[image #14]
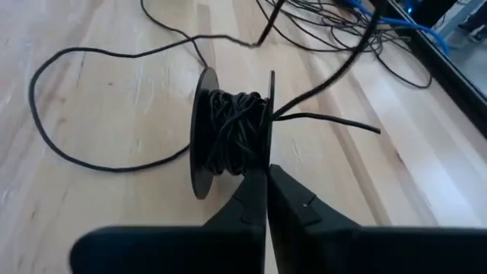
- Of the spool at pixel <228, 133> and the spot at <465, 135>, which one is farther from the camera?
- the spot at <465, 135>
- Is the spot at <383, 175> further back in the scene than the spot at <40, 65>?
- yes
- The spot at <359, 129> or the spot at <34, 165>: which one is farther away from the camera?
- the spot at <359, 129>
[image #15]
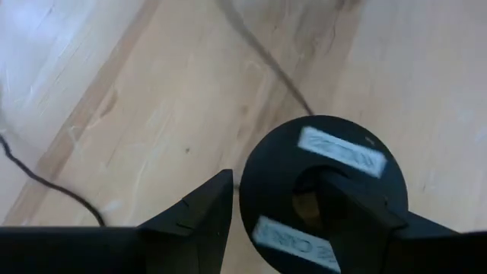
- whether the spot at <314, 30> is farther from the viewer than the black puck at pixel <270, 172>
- yes
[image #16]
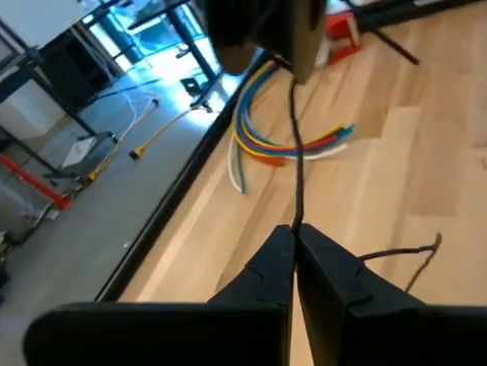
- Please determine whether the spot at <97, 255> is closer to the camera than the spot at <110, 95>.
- yes
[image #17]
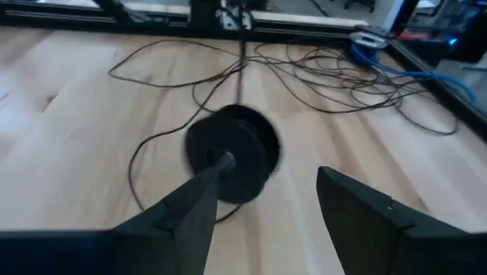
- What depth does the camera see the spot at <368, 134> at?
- 12.3 inches
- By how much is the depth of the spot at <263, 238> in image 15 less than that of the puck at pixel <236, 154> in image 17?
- 2.7 inches
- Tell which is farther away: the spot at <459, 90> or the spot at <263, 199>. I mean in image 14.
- the spot at <459, 90>
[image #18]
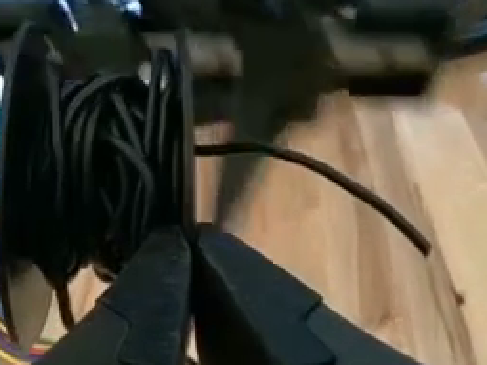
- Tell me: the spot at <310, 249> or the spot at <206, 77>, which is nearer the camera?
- the spot at <206, 77>
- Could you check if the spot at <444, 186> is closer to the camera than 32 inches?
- yes
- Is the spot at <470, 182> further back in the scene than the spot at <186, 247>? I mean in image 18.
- yes
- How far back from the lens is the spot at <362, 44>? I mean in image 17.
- 17.7 inches
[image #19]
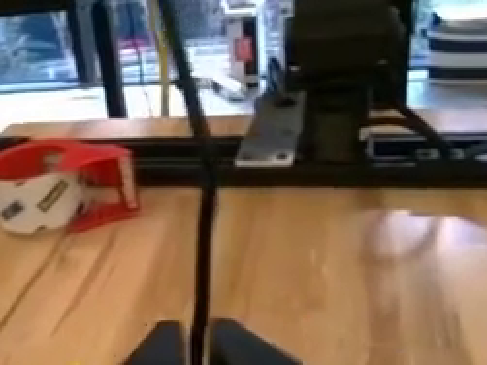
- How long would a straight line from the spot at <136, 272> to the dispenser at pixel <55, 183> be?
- 4.4 inches
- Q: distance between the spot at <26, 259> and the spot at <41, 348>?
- 4.8 inches
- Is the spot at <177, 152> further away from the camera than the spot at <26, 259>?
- yes
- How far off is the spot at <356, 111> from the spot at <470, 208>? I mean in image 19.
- 4.7 inches
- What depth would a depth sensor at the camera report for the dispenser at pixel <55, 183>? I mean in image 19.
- 20.2 inches
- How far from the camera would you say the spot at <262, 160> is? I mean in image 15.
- 4.2 inches
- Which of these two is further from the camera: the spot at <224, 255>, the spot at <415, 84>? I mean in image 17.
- the spot at <415, 84>
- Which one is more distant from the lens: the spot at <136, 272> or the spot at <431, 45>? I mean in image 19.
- the spot at <431, 45>
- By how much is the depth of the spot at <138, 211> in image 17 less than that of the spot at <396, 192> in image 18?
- 12.8 inches
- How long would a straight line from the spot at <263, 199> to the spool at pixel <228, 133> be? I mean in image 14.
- 2.3 inches
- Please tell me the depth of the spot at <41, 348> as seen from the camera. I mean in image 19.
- 15.3 inches
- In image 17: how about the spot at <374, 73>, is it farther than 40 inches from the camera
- no
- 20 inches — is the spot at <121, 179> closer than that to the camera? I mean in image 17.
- yes
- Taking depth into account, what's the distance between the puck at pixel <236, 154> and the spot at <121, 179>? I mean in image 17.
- 5.0 inches
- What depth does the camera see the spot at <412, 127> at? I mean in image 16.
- 14.3 inches
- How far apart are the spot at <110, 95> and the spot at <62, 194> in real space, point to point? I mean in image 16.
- 79.7 inches
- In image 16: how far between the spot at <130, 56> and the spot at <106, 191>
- 102.3 inches
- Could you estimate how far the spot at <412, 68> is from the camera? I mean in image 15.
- 5.9 inches
